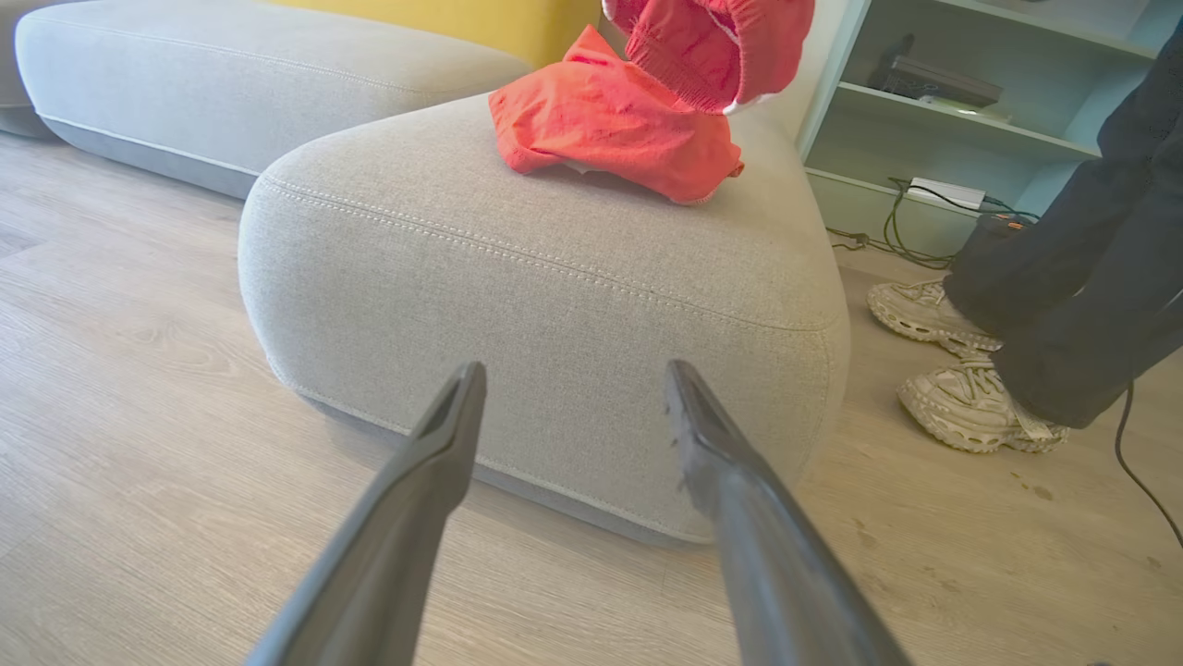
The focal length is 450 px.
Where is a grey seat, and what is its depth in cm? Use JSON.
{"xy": [554, 277], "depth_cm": 34.0}
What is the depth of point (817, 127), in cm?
134.9
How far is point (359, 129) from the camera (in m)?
0.447
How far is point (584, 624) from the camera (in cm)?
45.3
